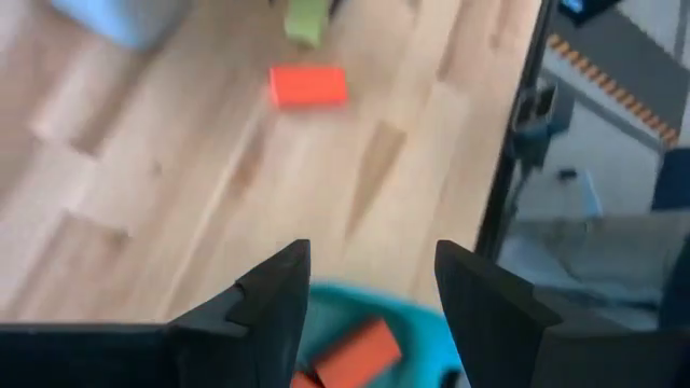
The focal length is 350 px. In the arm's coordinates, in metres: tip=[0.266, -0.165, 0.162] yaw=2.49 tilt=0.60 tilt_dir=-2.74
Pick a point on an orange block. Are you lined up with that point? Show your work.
Orange block: at (305, 85)
Spot straight below the gripper: (288, 256)
Error right in the picture: about 0.007 m
Error up in the picture: about 0.137 m
Picture right, in the arm's axes = (cos(yaw), sin(yaw)) = (cos(2.49), sin(2.49)) = (-0.795, 0.606)
Picture up, in the arm's axes = (-sin(yaw), cos(yaw)) = (-0.606, -0.795)
Move = error right * picture right + error up * picture up = 0.007 * (-0.795, 0.606) + 0.137 * (-0.606, -0.795) = (-0.089, -0.105) m
Goal = tip + move = (0.266, -0.165) + (-0.089, -0.105) = (0.177, -0.270) m
Length of the move = sqrt((-0.089)^2 + (-0.105)^2) = 0.138 m
Lined up (within 0.02 m)? 0.138 >= 0.02, so no
